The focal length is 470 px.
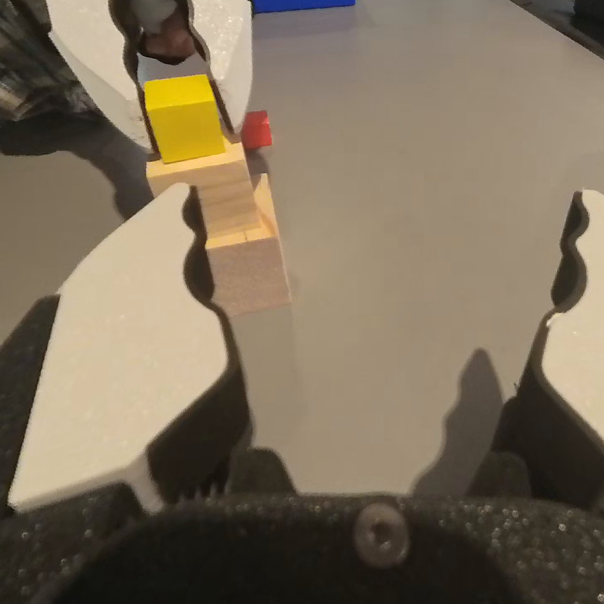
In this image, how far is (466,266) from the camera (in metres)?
0.255

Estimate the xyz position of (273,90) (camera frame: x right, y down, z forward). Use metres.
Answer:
(-0.024, -0.197, 0.413)

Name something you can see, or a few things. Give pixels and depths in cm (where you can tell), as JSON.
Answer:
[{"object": "small red cube", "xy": [257, 130]}, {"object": "biggest cube", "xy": [249, 278], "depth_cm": 23.6}, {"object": "yellow cube", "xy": [181, 116], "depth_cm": 17.9}]

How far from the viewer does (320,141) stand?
13.83 inches

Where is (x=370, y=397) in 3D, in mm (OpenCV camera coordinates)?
(34, 40, 217)

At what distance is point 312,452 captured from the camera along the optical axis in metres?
0.207

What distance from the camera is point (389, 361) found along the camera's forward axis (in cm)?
22.6

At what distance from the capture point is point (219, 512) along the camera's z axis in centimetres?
5.8

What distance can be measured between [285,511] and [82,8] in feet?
0.660

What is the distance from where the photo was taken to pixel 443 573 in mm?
50

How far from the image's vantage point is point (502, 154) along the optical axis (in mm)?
316

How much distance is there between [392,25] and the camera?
495 millimetres
